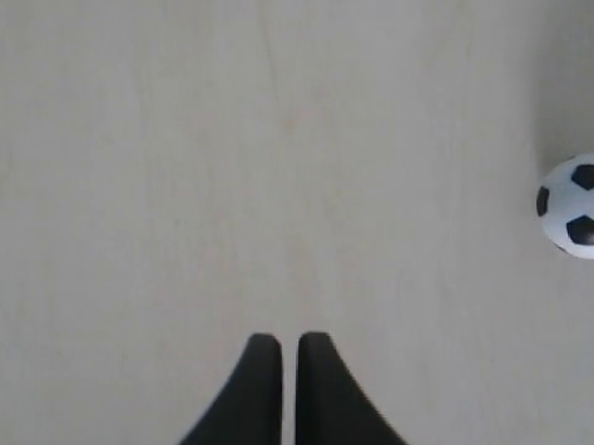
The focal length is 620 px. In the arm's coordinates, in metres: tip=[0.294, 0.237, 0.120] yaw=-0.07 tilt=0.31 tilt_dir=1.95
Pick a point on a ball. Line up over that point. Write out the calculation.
Ball: at (592, 202)
Spot straight below the gripper: (330, 271)
Gap right in the image: about 0.083 m
Gap up in the image: about 0.031 m
Image right, in the arm's axes = (cos(yaw), sin(yaw)) = (cos(-0.07), sin(-0.07)) = (0.998, -0.070)
Image up, in the arm's axes = (-sin(yaw), cos(yaw)) = (0.070, 0.998)
Move = gap right * image right + gap up * image up = 0.083 * (0.998, -0.070) + 0.031 * (0.070, 0.998) = (0.085, 0.025) m
Target = tip + move = (0.294, 0.237) + (0.085, 0.025) = (0.379, 0.262) m
Length of the move = sqrt(0.085^2 + 0.025^2) = 0.089 m
Lined up already (within 0.02 m)? 0.089 >= 0.02, so no
